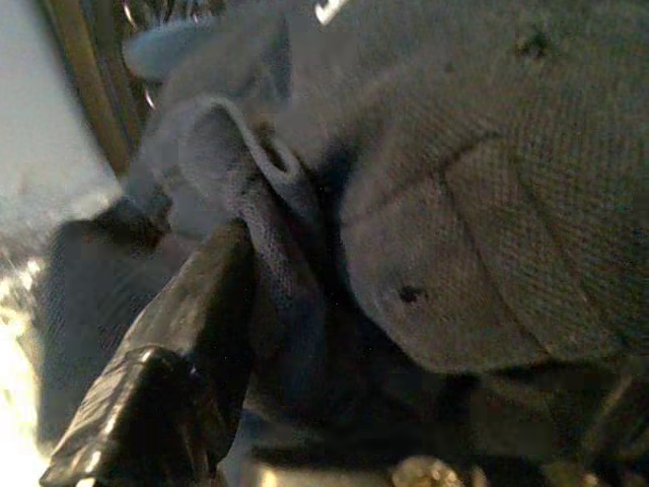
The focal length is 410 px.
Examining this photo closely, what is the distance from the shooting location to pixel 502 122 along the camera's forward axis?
0.06 metres

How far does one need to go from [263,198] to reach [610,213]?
0.06 m

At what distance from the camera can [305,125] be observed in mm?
82

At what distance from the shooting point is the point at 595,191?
5.4cm

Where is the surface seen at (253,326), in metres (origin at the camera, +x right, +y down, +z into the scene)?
(-0.014, 0.017, 0.080)

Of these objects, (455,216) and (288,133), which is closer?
(455,216)

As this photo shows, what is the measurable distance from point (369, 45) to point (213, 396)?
0.07 metres

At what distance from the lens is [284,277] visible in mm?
80

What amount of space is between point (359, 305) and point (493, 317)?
0.094 feet

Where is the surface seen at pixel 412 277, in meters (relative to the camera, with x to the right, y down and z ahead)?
(0.015, 0.007, 0.070)

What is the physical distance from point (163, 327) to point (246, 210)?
3.1 centimetres

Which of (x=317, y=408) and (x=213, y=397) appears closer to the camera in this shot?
(x=213, y=397)

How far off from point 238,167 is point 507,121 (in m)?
0.05

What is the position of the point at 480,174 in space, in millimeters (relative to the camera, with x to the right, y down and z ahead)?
(22, -9, 58)

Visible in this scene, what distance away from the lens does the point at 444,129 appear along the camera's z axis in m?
0.06

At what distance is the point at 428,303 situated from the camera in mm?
69

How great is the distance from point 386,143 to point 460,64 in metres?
0.02

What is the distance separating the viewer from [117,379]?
55mm

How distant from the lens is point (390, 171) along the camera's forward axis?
0.07 m

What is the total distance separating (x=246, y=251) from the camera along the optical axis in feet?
0.27
